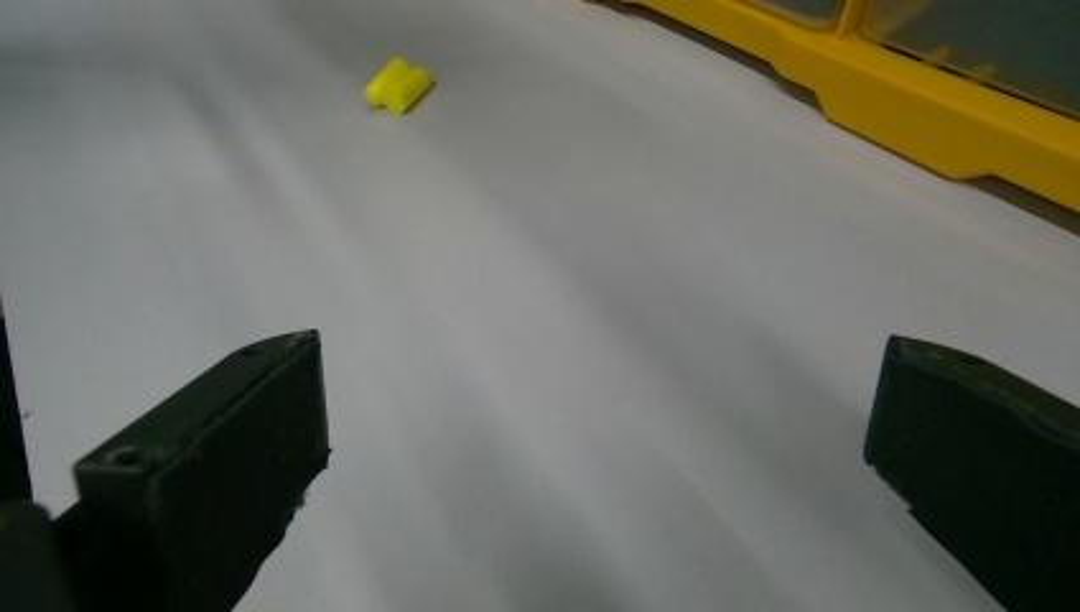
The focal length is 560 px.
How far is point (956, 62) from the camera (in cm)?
17.6
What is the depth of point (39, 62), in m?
0.321
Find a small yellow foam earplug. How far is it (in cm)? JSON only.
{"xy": [398, 85], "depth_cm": 24.1}
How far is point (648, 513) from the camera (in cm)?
13.1
